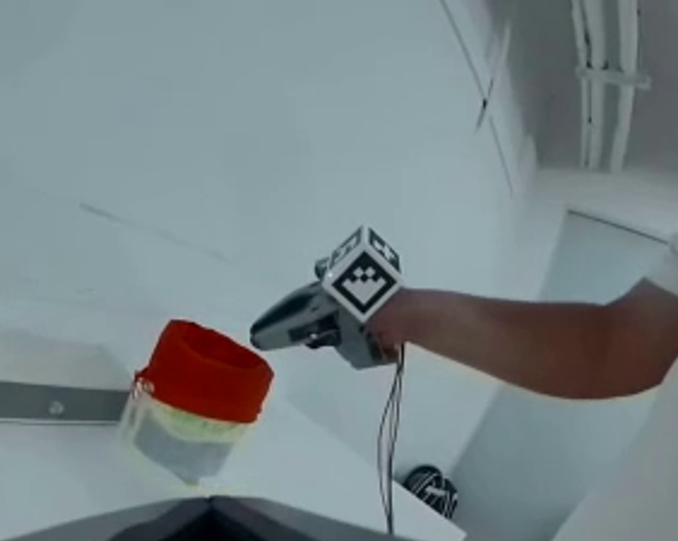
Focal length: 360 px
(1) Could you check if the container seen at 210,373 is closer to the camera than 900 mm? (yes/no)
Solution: yes
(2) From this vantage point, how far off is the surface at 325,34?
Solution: 775 mm from the camera.
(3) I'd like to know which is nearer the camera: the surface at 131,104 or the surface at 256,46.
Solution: I'd say the surface at 131,104.
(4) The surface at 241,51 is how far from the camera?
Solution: It's about 620 mm away.
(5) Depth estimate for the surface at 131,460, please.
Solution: It's roughly 383 mm from the lens.
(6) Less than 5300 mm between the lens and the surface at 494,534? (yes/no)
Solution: yes
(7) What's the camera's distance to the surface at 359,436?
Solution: Somewhere near 1495 mm.
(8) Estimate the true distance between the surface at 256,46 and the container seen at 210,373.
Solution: 600 mm
